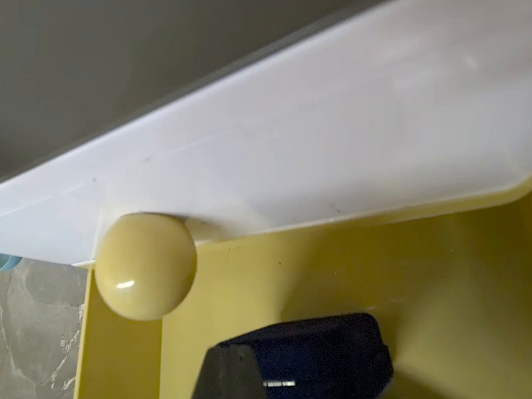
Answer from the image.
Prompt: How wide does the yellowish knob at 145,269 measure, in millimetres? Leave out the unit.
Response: 28

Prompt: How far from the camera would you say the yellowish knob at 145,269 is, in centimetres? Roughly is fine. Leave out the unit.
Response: 10

